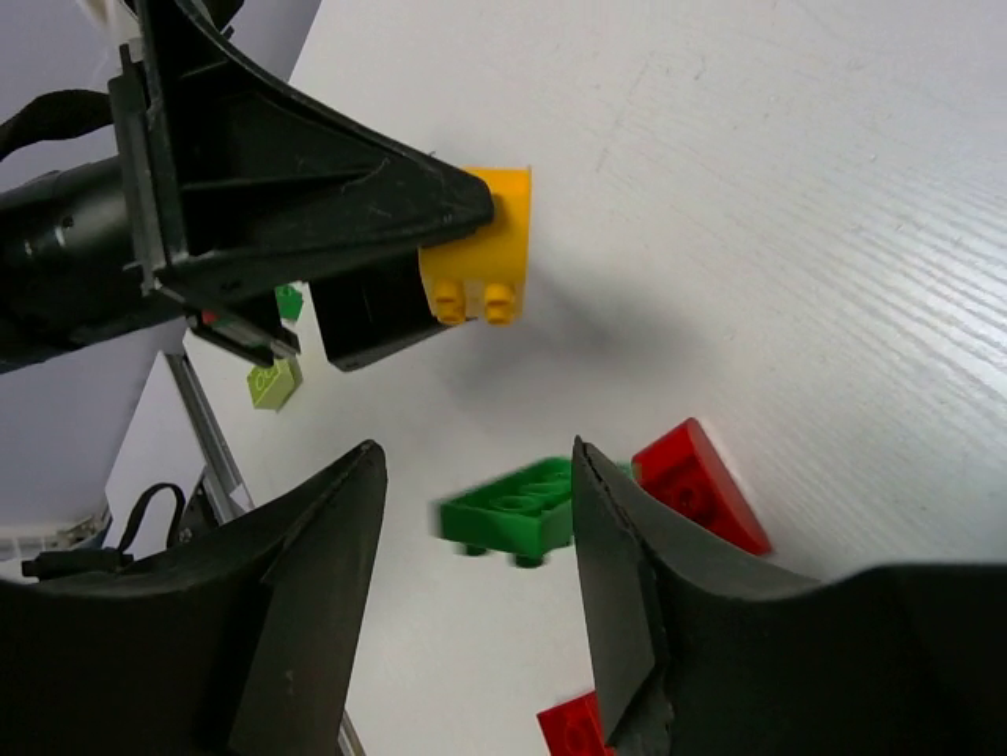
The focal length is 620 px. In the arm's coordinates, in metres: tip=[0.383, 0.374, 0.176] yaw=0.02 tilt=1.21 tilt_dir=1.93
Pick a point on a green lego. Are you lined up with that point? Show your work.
Green lego: pixel (520, 515)
Where the gripper would land, going straight down: (704, 478)
Offset right in the picture: about 0.005 m (measured in the arm's xy plane; from this camera angle, the point appears left of the landing spot)
Offset up in the picture: about -0.014 m
Picture right, in the arm's axes = (cos(yaw), sin(yaw)) = (cos(0.02), sin(0.02)) = (1.000, 0.020)
Picture up, in the arm's axes = (-sin(yaw), cos(yaw)) = (-0.020, 1.000)
Move = offset right * picture right + offset up * picture up = 0.005 * (1.000, 0.020) + (-0.014) * (-0.020, 1.000) = (0.005, -0.014) m
New position = tip + move = (0.383, 0.374) + (0.005, -0.014) = (0.388, 0.360) m
Length of the move = sqrt(0.005^2 + (-0.014)^2) = 0.015 m
Lined up (within 0.02 m)? 0.015 < 0.02, so yes
